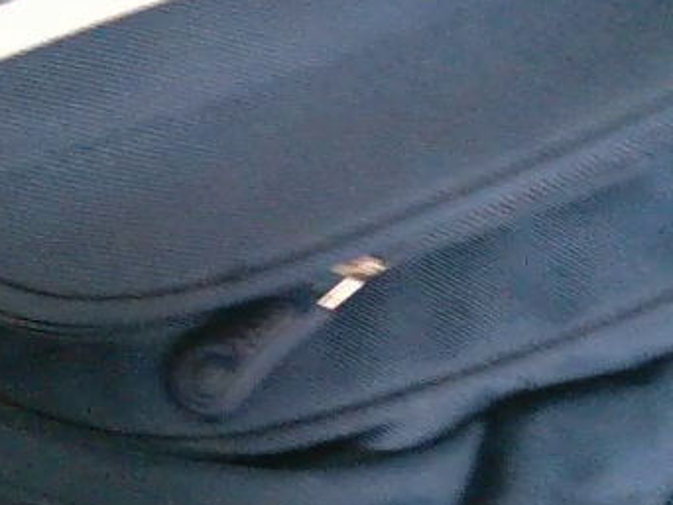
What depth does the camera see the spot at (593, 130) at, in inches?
About 5.7 inches.
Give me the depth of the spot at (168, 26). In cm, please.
About 12.5 centimetres.
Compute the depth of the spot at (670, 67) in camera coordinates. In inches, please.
About 6.0 inches.
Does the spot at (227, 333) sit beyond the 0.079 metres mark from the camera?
Yes.
